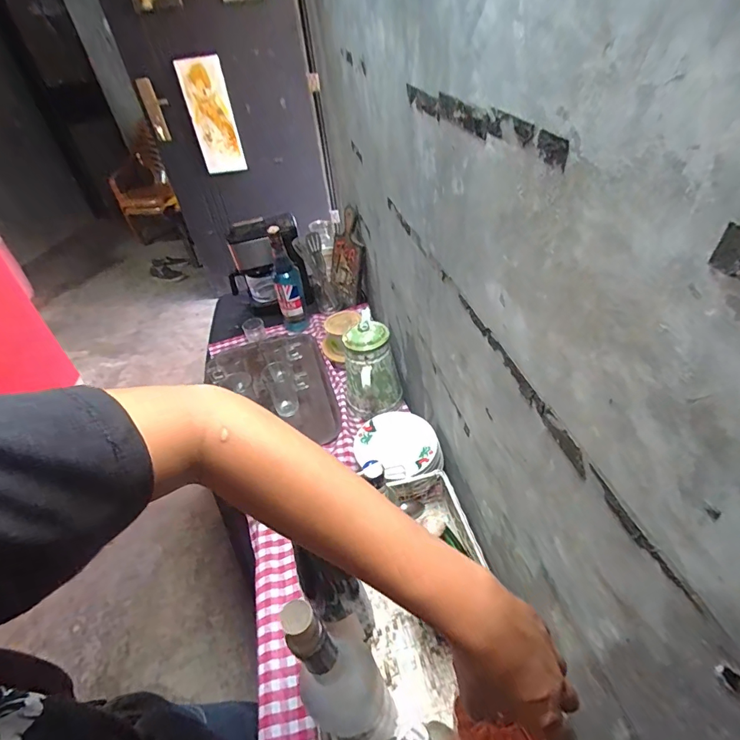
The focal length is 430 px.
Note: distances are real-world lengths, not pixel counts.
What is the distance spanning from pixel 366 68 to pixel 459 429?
27.44 inches

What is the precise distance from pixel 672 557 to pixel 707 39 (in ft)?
0.908

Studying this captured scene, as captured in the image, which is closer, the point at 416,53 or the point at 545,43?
the point at 545,43

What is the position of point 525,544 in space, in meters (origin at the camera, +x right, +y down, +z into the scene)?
(0.186, 0.209, 0.520)

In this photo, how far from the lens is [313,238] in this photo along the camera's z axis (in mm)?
1294

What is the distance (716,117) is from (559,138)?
0.393 ft

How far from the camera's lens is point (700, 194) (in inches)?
7.90

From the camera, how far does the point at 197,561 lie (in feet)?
5.126

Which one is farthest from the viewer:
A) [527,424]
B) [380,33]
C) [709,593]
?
[380,33]

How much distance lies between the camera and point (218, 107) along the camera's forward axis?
2394mm

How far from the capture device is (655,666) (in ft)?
1.037

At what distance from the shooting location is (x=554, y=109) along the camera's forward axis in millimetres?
288

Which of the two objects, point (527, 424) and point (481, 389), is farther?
point (481, 389)

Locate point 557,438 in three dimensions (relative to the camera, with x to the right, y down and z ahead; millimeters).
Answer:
(166, 61, 385)

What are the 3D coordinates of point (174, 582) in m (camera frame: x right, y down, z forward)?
(-0.685, 0.745, 1.517)

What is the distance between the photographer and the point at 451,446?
74.8cm

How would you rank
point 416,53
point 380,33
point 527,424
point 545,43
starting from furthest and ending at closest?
point 380,33
point 416,53
point 527,424
point 545,43

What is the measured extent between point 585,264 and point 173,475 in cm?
30.7

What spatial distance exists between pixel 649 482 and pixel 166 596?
5.418ft

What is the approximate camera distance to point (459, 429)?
701 millimetres

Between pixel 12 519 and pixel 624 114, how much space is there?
0.367m

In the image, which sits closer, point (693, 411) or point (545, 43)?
point (693, 411)

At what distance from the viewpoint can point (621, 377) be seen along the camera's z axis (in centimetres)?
28.3
